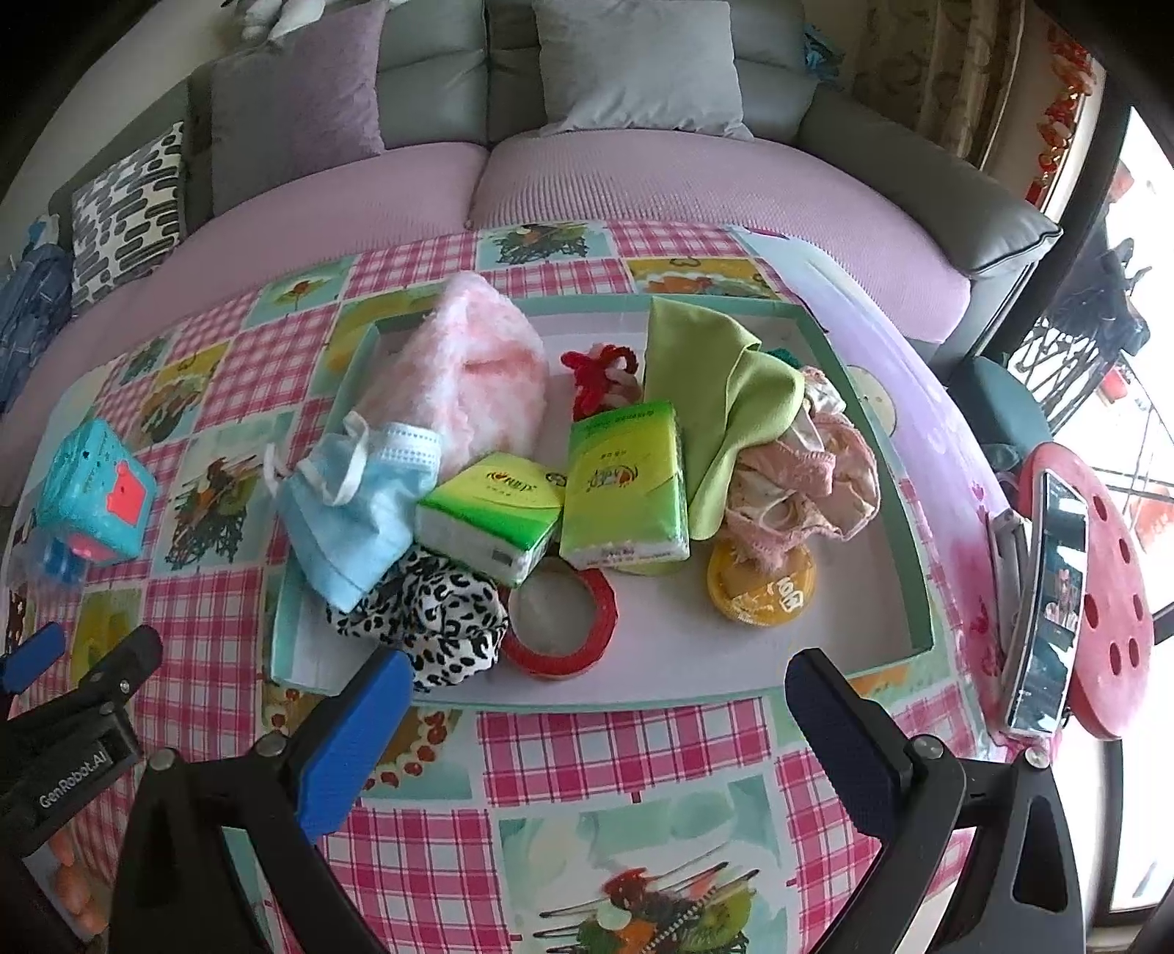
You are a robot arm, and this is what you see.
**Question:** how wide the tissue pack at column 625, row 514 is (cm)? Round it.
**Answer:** About 5 cm.

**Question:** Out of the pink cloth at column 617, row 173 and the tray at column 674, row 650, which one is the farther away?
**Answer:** The pink cloth.

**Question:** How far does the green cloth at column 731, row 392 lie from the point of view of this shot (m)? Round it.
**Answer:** About 0.17 m.

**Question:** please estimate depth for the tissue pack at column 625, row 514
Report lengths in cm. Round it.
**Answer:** About 16 cm.

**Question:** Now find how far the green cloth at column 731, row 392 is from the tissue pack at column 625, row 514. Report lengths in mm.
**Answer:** About 68 mm.

